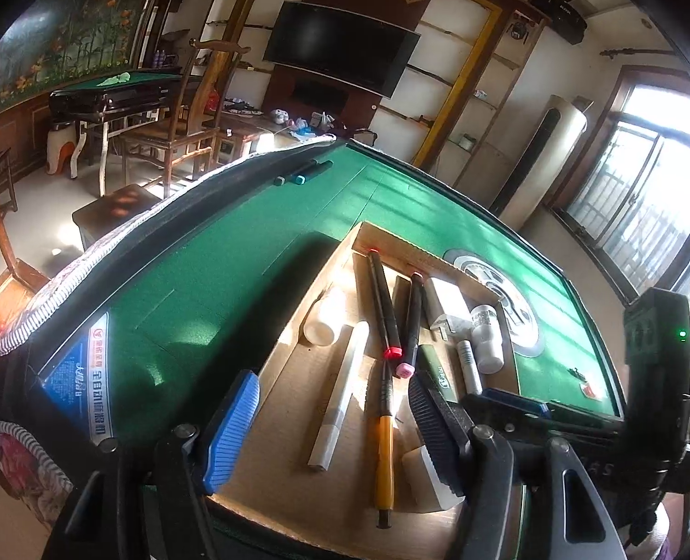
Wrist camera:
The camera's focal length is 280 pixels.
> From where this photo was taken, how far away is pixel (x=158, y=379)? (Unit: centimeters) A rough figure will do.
It's roughly 15 centimeters from the lens.
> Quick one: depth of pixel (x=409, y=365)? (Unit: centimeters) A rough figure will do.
Estimated at 21 centimeters.
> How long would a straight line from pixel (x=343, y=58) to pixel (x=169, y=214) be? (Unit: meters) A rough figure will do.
Roughly 2.40 meters.
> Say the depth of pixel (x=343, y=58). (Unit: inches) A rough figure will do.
Estimated at 72 inches.
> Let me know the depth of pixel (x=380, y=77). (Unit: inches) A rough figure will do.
74 inches or so.
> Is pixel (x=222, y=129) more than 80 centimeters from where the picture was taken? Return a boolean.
true
